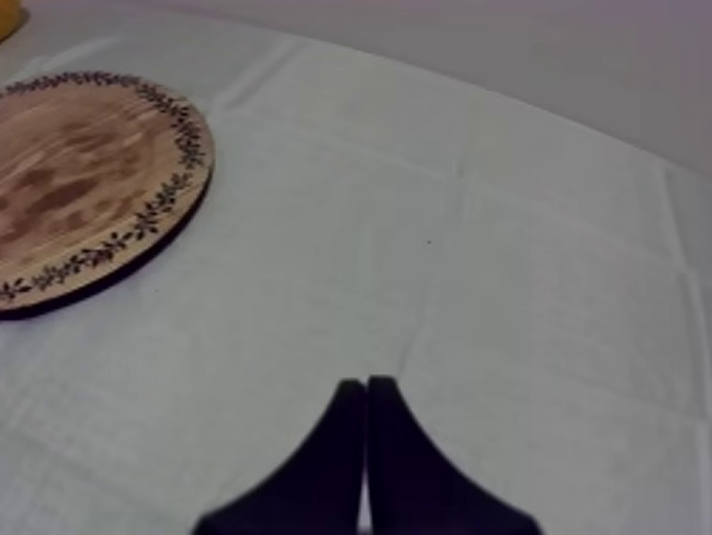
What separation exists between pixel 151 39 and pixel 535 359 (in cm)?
51.4

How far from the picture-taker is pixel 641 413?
1.059 feet

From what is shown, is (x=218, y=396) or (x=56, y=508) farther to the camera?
(x=218, y=396)

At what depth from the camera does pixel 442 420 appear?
0.299 m

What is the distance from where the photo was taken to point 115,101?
0.449 m

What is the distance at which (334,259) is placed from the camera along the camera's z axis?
371mm

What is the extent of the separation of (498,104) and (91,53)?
1.474ft

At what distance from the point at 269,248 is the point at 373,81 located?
0.276 m

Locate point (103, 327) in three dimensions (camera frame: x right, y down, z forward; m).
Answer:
(-0.148, 0.035, 0.298)

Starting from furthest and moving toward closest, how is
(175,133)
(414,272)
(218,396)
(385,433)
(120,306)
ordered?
1. (175,133)
2. (414,272)
3. (120,306)
4. (218,396)
5. (385,433)

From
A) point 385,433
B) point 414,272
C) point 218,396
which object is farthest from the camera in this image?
point 414,272

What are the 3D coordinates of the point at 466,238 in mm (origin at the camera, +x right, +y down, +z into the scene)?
(83, -22, 411)

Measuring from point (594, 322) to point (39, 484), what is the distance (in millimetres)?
369

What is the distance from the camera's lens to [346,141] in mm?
473

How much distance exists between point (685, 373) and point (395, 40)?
46.0 cm

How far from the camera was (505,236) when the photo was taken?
16.60 inches

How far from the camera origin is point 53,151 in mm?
393

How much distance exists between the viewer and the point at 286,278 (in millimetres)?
351

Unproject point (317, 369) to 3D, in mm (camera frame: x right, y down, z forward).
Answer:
(-22, 57, 307)

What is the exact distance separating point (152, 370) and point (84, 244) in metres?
0.110

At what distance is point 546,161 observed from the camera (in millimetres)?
514

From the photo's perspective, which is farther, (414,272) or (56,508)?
(414,272)
